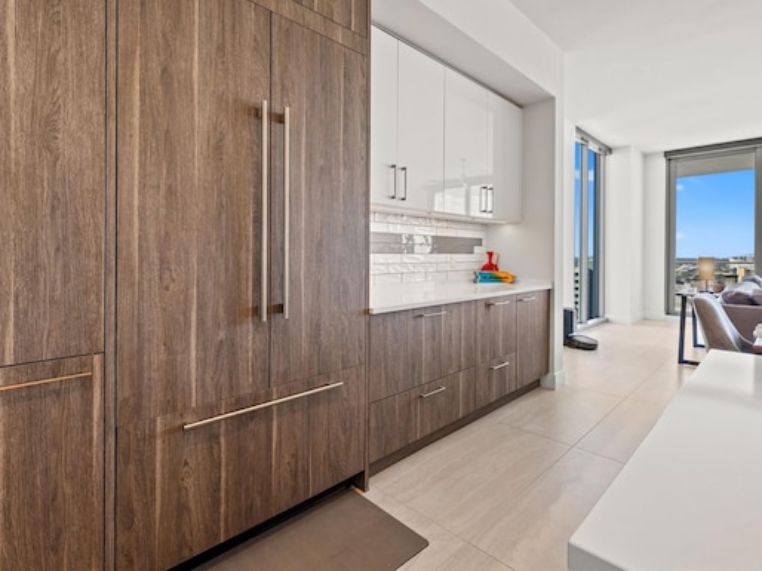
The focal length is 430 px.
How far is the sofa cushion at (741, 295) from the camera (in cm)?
347.7
